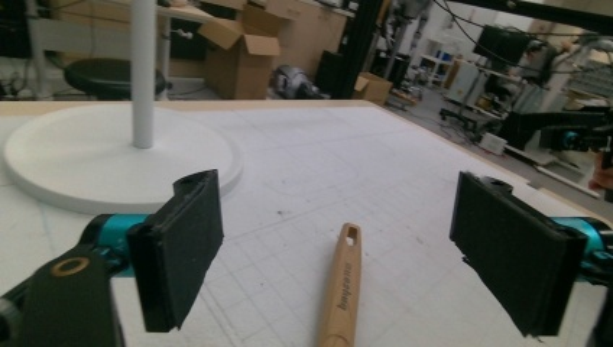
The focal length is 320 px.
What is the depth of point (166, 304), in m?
0.066
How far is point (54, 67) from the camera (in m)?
1.770
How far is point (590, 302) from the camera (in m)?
0.304
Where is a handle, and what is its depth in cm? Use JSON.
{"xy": [343, 288], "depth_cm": 21.1}
